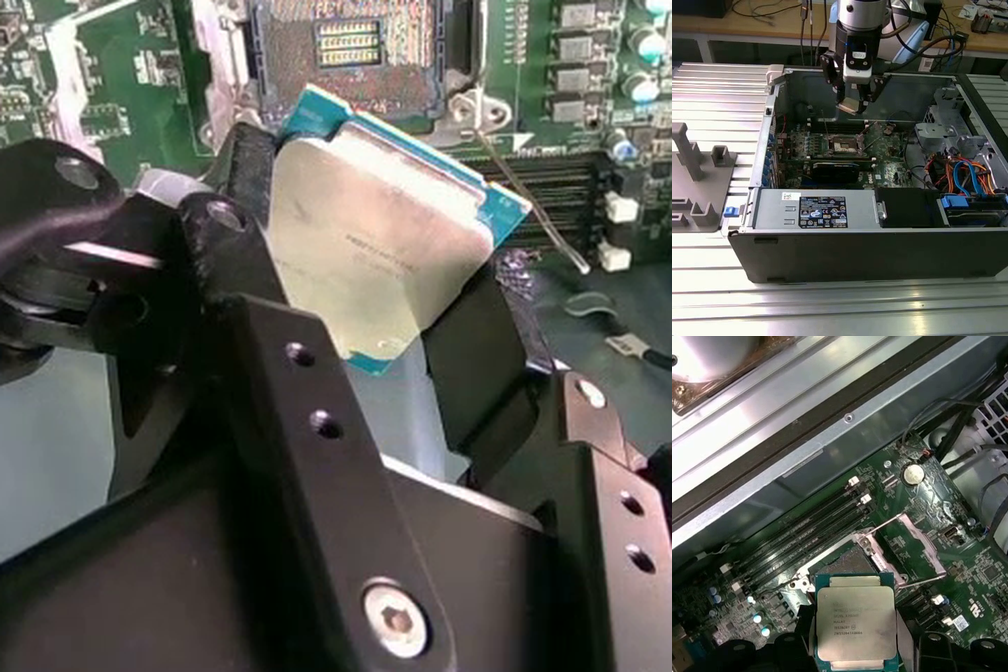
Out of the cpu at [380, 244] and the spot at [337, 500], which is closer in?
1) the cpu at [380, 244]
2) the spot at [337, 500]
2)
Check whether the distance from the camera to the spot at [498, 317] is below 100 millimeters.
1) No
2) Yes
1)
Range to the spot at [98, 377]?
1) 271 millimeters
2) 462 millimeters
1)
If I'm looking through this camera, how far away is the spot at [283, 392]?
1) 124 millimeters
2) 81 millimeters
2)
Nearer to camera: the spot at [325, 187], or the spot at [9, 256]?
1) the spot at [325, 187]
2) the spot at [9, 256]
2)
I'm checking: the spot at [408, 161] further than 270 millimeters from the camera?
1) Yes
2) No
2)
